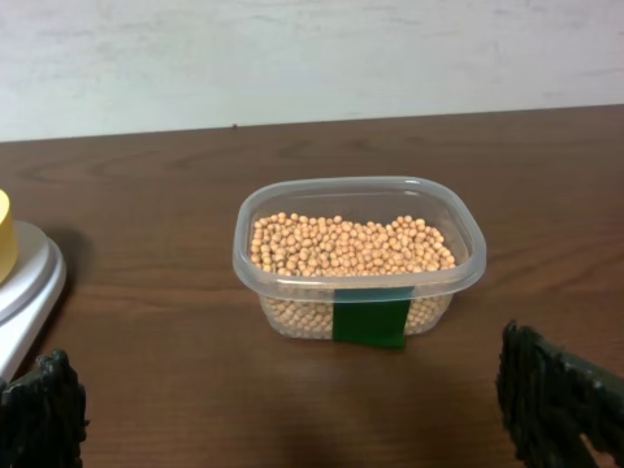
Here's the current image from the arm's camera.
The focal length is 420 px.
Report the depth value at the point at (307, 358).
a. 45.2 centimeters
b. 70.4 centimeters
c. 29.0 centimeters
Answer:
c.
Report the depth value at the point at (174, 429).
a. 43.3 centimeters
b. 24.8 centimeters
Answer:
b.
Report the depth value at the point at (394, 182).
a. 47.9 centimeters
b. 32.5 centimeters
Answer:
b.
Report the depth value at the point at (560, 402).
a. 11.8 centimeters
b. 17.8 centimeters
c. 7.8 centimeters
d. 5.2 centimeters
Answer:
c.
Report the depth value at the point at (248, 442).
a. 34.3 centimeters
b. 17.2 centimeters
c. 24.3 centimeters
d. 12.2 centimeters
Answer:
c.
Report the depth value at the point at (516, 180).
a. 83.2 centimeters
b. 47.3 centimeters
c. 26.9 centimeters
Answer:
b.
